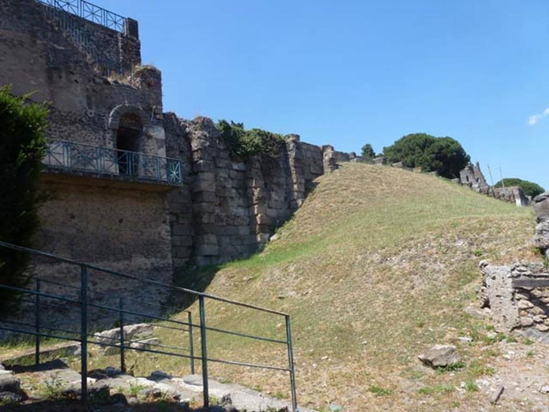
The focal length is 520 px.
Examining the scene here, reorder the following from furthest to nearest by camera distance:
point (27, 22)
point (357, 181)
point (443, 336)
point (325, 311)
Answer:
1. point (357, 181)
2. point (27, 22)
3. point (325, 311)
4. point (443, 336)

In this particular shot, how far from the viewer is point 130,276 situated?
493 cm

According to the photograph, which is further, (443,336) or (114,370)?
(443,336)

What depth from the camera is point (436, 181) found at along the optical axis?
27.0m

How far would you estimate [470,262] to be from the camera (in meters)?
11.3

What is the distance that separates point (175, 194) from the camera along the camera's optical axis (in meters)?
17.1

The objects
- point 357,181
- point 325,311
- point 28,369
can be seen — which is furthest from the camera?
point 357,181

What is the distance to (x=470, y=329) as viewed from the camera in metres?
9.30

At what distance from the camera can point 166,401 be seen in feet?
17.0

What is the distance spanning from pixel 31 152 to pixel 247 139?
12.2m

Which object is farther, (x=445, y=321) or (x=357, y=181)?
(x=357, y=181)

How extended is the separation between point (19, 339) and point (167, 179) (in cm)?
602

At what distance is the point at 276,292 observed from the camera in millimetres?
13273

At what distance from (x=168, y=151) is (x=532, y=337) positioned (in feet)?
40.1

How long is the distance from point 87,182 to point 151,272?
3.19 metres

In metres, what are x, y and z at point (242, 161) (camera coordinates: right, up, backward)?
(-1.20, 1.64, -19.16)

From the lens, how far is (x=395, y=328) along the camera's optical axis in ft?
32.1

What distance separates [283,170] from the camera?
20594 millimetres

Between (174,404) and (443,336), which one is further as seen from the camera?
(443,336)

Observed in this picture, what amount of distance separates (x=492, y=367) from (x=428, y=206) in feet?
33.5

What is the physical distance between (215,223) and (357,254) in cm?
583

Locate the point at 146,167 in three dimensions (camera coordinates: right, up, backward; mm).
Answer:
(-3845, 1169, -15555)

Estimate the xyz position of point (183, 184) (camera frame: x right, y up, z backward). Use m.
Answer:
(-3.07, 0.73, -17.47)
